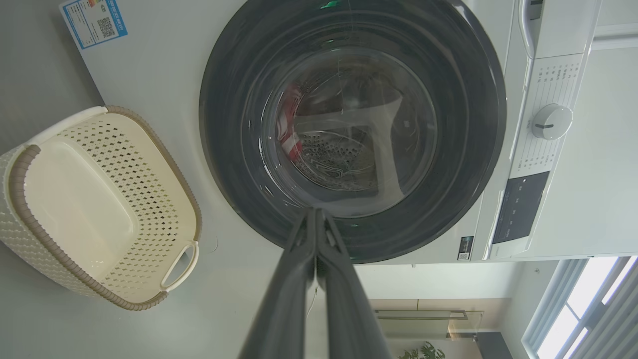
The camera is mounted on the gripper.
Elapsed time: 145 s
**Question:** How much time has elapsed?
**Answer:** 145 seconds have elapsed.

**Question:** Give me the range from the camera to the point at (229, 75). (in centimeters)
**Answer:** Roughly 33.3 centimetres.

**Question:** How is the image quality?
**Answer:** Slightly hazy and soft, with a bright window

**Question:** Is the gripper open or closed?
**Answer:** The gripper looks closed, with its fingers meeting at the tips.

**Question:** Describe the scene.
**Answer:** The camera faces the front of a white washing machine with a large, dark round door. A cream plastic basket with many holes and a tan rim sits to the left. The view is turned sideways, with a bright window and part of a room at the lower right.

